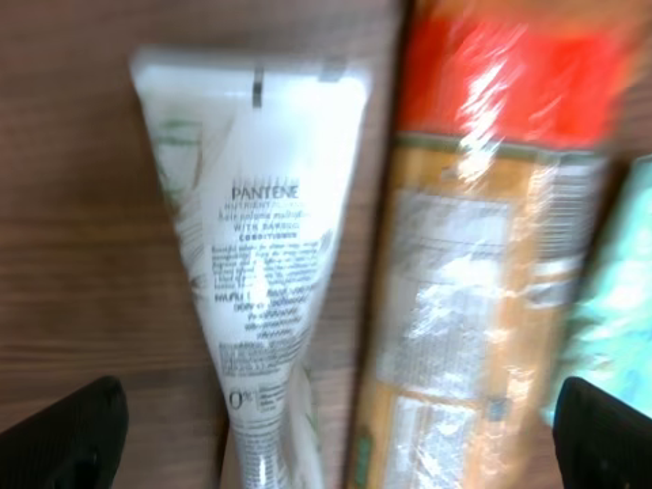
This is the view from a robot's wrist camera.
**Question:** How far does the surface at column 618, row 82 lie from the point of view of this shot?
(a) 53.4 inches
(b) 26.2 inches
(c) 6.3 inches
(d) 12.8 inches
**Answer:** c

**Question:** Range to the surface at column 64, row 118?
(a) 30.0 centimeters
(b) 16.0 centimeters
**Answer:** b

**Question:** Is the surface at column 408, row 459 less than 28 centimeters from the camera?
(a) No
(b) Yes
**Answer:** b

